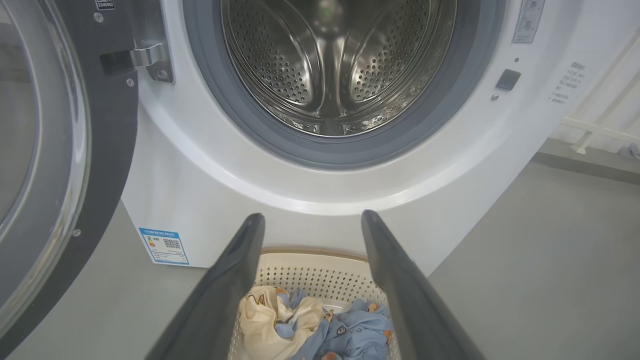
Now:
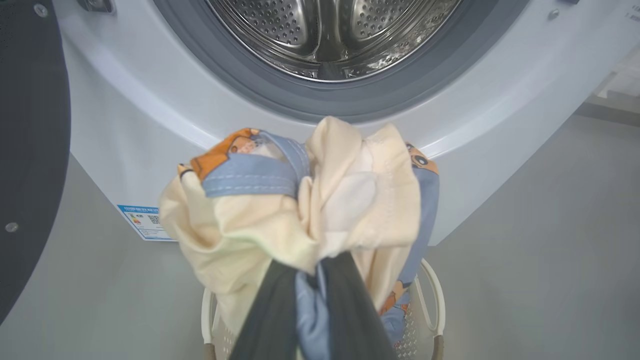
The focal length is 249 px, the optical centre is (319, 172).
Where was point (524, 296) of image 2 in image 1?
[507, 338]
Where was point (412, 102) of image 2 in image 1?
[392, 156]
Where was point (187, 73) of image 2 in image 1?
[223, 127]
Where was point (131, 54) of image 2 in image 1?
[184, 112]
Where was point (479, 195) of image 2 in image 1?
[456, 236]
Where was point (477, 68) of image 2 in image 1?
[441, 133]
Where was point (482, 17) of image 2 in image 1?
[441, 98]
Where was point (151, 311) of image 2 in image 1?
[153, 333]
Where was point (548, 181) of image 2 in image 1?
[530, 230]
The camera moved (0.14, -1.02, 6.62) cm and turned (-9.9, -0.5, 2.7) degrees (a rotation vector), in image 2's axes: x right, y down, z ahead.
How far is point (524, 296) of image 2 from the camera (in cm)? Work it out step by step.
Match in image 1: (507, 338)
Lens distortion: too large to triangulate
Depth by eye ~ 47.8 cm
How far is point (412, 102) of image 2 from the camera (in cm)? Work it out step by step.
Match in image 1: (392, 156)
Lens distortion: small
Without the rotation = (392, 156) rotated by (9.9, 0.5, -2.7) degrees = (395, 108)
Parallax in x = 395 - 412 = -17 px
Pixels from centre = 395 - 319 = 76 px
Depth = (focal length * move right - pixels from centre * move ahead) / parallax = (249 * 0.14 - 76 * 6.62) / (-17) = (34.86 - 503.12) / (-17) = -468.26 / (-17) = 27.5 cm
